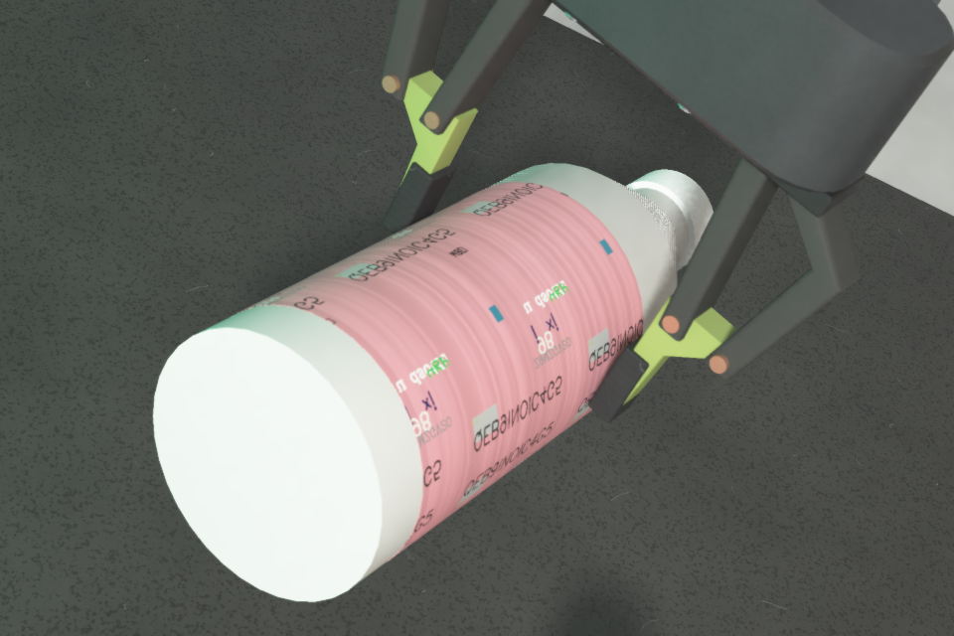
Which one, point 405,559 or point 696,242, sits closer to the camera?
point 696,242

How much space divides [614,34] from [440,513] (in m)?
0.12

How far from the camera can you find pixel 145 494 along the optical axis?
21.46 inches

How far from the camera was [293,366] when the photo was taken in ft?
1.21

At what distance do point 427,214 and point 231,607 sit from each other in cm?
14.6

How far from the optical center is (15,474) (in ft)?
1.75

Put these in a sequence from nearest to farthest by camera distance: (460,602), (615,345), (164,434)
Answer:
1. (164,434)
2. (615,345)
3. (460,602)

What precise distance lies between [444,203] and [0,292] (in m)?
0.19

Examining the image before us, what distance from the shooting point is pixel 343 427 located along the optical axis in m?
0.37

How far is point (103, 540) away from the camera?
527 millimetres

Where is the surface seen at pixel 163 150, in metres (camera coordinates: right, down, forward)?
(-0.121, -0.064, 0.666)

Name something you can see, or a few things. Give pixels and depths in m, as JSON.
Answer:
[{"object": "bottle", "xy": [413, 372], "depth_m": 0.381}]

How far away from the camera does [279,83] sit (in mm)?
722

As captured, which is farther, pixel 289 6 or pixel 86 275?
pixel 289 6

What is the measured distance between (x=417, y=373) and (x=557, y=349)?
0.168 feet

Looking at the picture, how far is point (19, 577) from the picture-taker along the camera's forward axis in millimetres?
507

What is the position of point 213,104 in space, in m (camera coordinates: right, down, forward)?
(-0.106, -0.086, 0.697)

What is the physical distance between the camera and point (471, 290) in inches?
16.03
